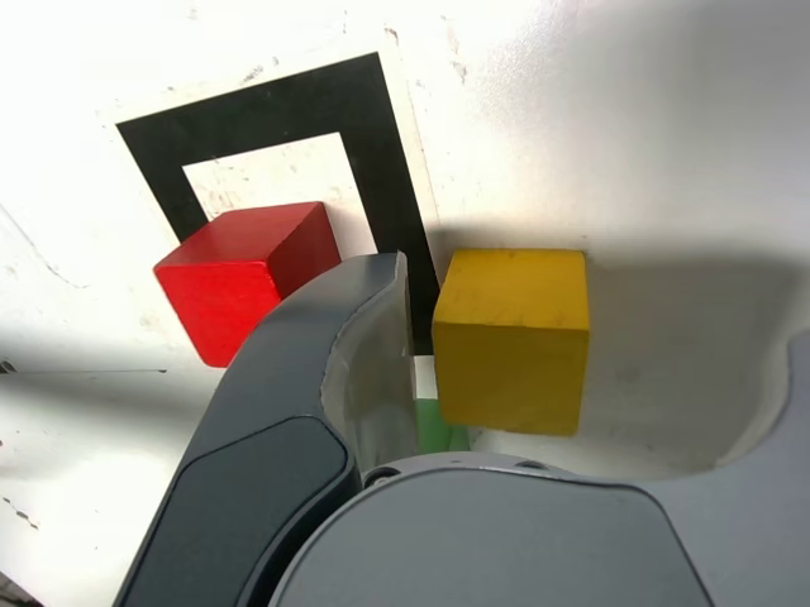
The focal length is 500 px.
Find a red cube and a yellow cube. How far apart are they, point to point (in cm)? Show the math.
Red cube: pixel (232, 272), depth ≈ 13.8 cm
Yellow cube: pixel (510, 319), depth ≈ 12.4 cm
Offset across the image ≈ 7.6 cm
Depth offset = 13.8 − 12.4 = 1.4 cm
Distance = √(offset across the image² + depth offset²) = √(7.6² + 1.4²) = 7.7 cm
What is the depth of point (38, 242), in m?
0.212
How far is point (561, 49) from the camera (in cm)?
12.2
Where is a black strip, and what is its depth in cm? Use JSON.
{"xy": [342, 98], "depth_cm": 14.3}
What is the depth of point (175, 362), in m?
0.237
